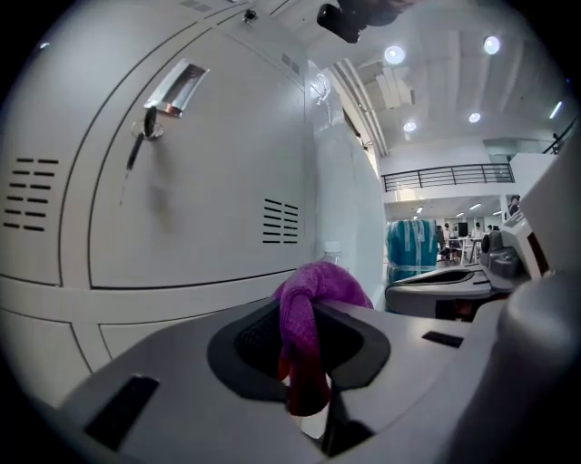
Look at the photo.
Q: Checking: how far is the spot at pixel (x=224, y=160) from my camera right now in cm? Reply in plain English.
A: The spot at pixel (x=224, y=160) lies at roughly 12.9 cm from the camera.
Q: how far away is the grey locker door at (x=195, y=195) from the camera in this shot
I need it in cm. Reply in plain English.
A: The depth at the grey locker door at (x=195, y=195) is 10.9 cm.
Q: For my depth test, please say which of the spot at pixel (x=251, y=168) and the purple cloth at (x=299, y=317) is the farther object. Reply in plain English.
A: Comparing the spot at pixel (x=251, y=168) with the purple cloth at (x=299, y=317), the object at greater depth is the spot at pixel (x=251, y=168).
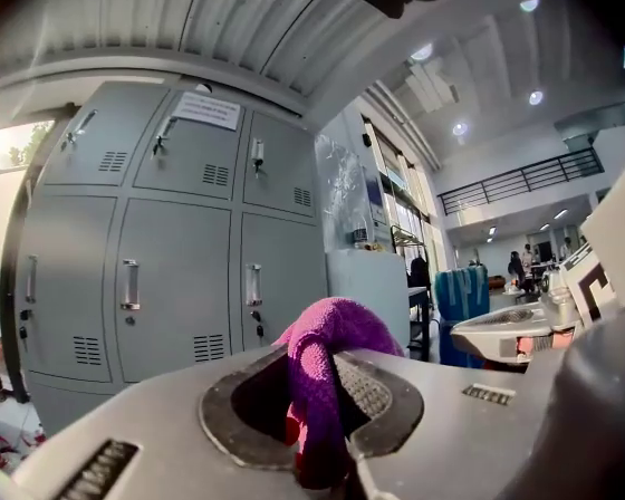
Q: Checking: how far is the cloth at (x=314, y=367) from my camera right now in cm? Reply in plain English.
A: The cloth at (x=314, y=367) lies at roughly 7.6 cm from the camera.
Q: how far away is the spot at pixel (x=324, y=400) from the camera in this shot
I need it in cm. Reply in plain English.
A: The depth at the spot at pixel (x=324, y=400) is 6.7 cm.
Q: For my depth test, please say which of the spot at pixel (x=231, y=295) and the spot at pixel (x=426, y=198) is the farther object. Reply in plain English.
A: Comparing the spot at pixel (x=231, y=295) with the spot at pixel (x=426, y=198), the object at greater depth is the spot at pixel (x=426, y=198).
